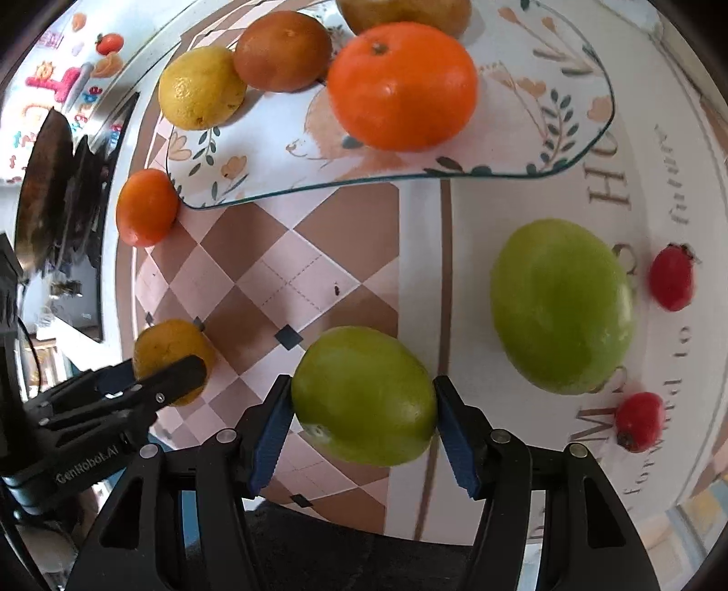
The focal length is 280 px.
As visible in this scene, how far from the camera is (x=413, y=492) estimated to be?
135 mm

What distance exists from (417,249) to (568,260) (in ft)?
0.234

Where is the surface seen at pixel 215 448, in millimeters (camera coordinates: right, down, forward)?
(-42, 40, 65)

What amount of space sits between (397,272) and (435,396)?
59mm

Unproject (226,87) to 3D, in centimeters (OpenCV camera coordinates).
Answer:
(-8.1, -13.1, 11.2)

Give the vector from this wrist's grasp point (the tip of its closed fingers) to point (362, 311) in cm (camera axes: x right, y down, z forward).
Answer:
(-0.1, -3.5, 0.8)

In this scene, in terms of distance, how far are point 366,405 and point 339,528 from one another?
0.152 m

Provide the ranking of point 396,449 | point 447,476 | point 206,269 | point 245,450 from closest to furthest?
point 245,450
point 396,449
point 447,476
point 206,269

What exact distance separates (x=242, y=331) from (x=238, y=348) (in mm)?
13

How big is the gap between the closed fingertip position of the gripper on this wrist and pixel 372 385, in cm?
4.3

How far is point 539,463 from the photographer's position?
0.201 feet

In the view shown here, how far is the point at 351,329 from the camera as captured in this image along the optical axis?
10.8cm

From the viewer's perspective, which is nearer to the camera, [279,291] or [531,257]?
[531,257]

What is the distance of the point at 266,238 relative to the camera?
154 millimetres

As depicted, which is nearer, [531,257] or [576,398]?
[531,257]

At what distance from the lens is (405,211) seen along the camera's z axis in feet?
0.415

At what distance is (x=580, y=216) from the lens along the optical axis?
0.098m

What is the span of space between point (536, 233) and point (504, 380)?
0.072 m

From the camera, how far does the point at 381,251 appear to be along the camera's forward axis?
0.433 feet

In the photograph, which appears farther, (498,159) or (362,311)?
(362,311)

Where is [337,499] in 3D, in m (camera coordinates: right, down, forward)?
(-0.017, 0.125, 0.152)

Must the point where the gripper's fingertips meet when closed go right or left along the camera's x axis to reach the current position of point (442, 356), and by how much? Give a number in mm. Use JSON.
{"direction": "right", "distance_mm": 36}

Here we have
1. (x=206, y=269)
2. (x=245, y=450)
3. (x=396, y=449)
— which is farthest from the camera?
(x=206, y=269)

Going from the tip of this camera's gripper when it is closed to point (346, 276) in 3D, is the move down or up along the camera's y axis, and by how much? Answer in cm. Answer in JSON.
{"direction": "up", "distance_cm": 5.2}

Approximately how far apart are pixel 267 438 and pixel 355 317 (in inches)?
3.03

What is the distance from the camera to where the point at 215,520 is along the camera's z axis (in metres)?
0.040

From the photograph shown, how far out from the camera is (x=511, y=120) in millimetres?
96
